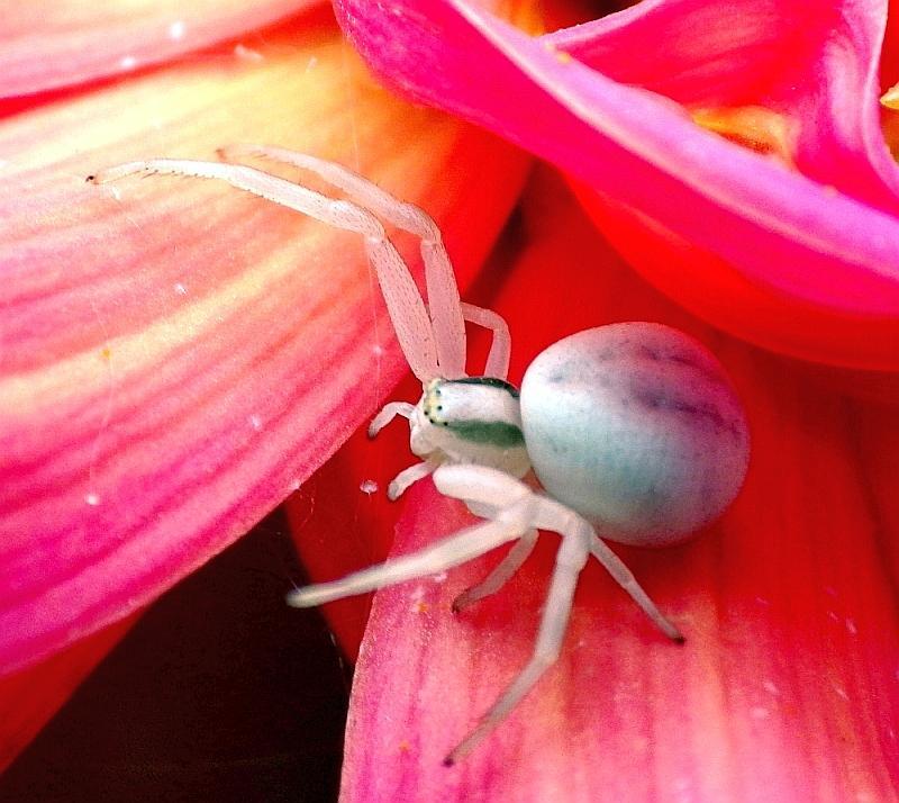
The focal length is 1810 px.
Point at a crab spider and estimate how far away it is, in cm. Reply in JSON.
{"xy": [562, 424], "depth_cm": 4.8}
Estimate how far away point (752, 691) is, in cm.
4.4
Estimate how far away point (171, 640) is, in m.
0.05
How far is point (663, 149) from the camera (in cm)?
3.7
